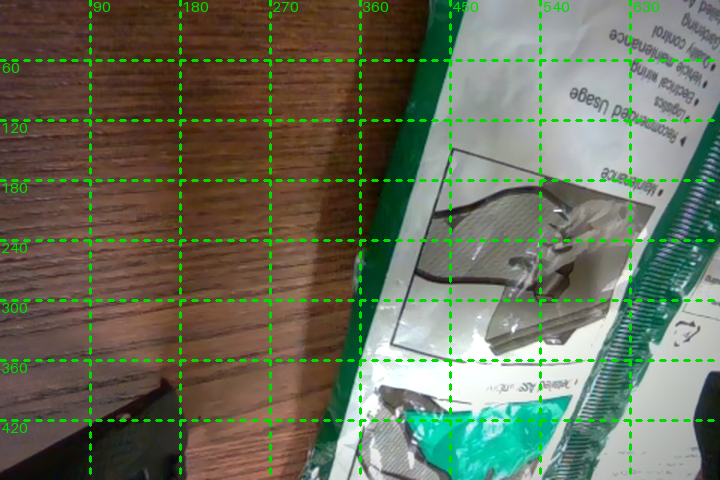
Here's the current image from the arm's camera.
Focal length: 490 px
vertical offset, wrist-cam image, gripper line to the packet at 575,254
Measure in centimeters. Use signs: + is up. 2.5
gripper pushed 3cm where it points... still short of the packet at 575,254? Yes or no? No.
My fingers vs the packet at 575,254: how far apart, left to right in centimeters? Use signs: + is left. -3.2
